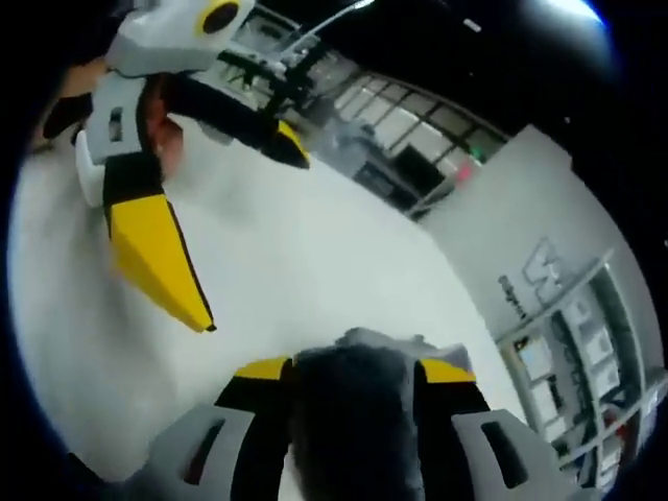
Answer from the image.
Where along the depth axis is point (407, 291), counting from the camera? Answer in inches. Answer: Approximately 13.7 in.
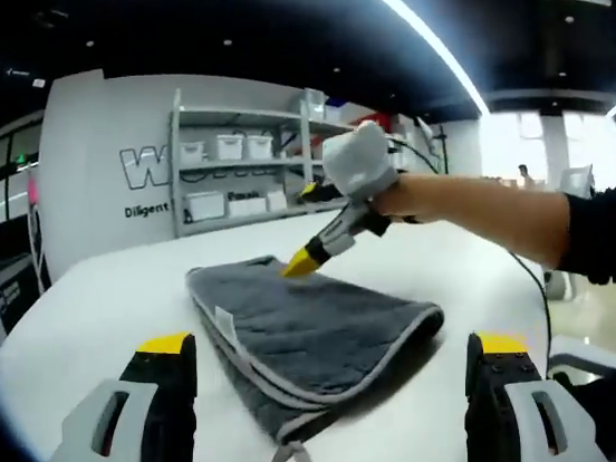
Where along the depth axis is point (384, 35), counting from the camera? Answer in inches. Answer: Approximately 82.7 in.
